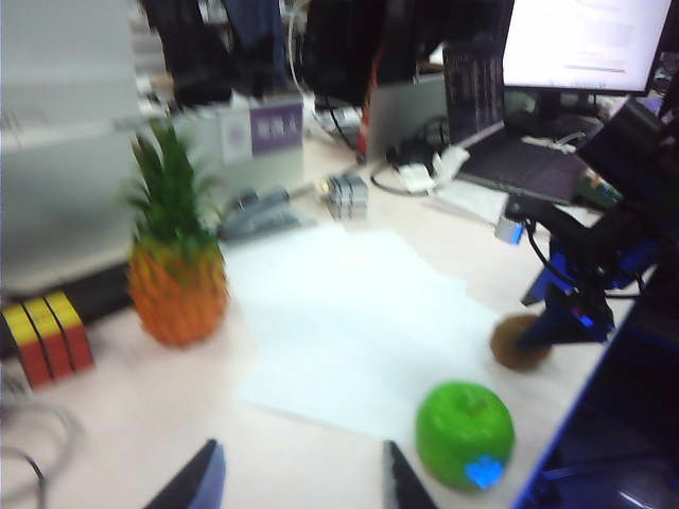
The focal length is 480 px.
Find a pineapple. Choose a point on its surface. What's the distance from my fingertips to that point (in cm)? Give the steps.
Where the fingertips would meet: at (301, 448), depth ~ 9.5 cm
Pineapple: at (177, 280), depth ~ 48.0 cm
Forward = object depth - fingertip depth = 48.0 - 9.5 = 38.5 cm
Right of the fingertips ~ -16.1 cm
Down from the fingertips ~ -1.3 cm
Straight-line distance = sqrt(forward**2 + right**2 + down**2) = sqrt(38.5**2 + (-16.1)**2 + (-1.3)**2) = 41.8 cm
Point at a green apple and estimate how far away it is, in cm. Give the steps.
Pixel: (463, 426)
Edge pixels: (416, 435), (514, 435)
Apparent span = 514 - 416 = 98 px
Physical span ~ 7.5 cm
Depth = focal length * physical span / apparent span = 480 * 7.5 / 98 = 36.7 cm
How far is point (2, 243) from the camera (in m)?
0.591
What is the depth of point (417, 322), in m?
0.586
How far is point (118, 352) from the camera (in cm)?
51.5
